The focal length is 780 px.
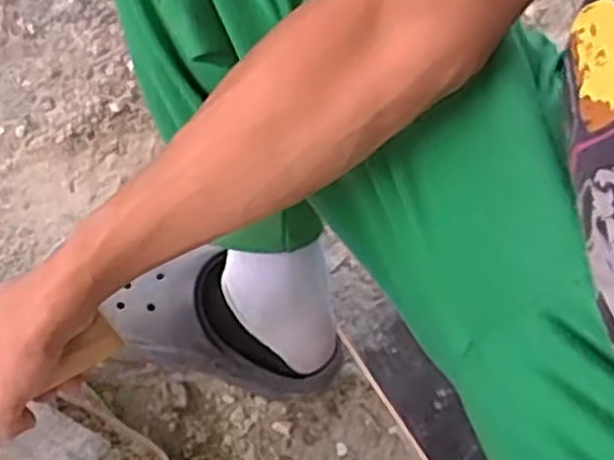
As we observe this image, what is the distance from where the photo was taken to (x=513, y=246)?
42.1cm

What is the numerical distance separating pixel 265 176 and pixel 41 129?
0.439 m

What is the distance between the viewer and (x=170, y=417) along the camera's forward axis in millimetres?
672

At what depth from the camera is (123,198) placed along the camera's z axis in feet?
1.369

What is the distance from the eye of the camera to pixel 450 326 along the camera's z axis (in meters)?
0.457

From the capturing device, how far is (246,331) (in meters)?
0.618

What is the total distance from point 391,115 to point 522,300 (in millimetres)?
115

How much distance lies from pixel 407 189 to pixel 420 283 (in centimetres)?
5.8

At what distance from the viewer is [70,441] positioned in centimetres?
56.8

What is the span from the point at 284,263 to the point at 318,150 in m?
0.201

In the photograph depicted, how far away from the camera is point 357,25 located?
15.12 inches

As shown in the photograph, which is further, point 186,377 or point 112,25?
point 112,25

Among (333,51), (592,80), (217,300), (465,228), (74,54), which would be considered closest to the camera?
(592,80)

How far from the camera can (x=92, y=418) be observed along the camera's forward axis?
0.636 metres

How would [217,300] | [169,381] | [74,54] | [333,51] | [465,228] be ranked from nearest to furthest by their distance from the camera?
[333,51]
[465,228]
[217,300]
[169,381]
[74,54]

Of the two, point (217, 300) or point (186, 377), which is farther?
point (186, 377)

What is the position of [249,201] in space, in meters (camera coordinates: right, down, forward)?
(-0.032, -0.015, 0.421)

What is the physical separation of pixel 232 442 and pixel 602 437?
14.75 inches

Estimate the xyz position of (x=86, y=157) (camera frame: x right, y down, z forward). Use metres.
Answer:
(-0.219, -0.072, 0.759)

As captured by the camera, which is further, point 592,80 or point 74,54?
point 74,54

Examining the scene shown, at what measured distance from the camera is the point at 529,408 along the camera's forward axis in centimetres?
40.3

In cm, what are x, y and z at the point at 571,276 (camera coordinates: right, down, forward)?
(12.6, 2.3, 40.0)

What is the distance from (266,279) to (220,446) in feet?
0.570
